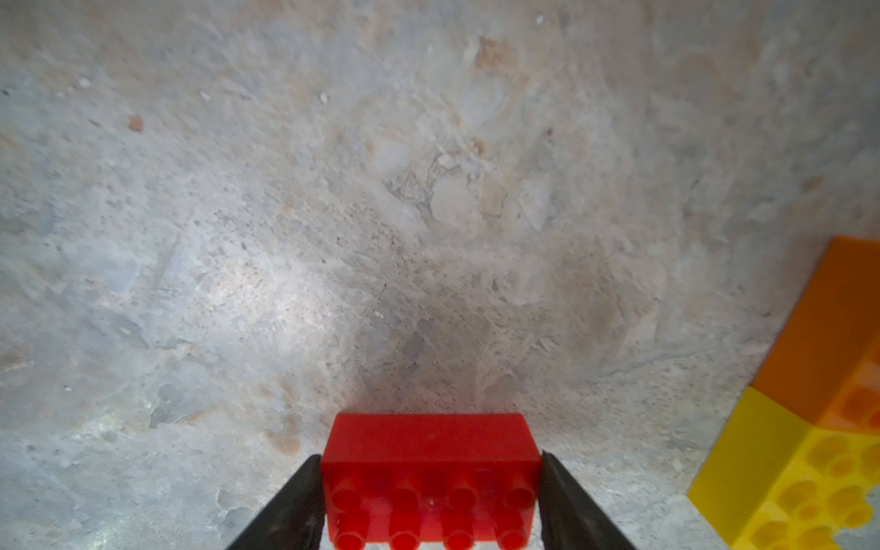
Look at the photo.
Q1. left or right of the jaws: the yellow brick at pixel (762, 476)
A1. right

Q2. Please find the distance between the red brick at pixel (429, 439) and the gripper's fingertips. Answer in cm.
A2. approx. 1.0 centimetres

